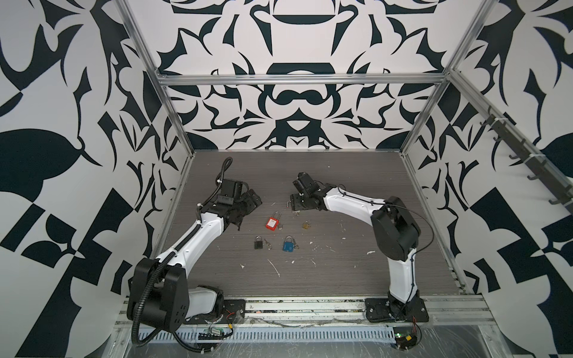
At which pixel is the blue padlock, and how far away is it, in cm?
(288, 245), 90.5 cm
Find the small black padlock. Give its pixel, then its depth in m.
(258, 243), 0.901 m
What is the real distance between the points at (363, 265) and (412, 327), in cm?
22.9
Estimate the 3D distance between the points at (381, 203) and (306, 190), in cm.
25.9
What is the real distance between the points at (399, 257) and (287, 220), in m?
0.521
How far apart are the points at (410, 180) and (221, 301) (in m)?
1.019
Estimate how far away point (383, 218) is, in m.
0.520
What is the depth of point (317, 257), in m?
0.876
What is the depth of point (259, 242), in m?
0.908
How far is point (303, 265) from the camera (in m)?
0.862
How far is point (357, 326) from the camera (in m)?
0.731
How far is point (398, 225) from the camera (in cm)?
55.3
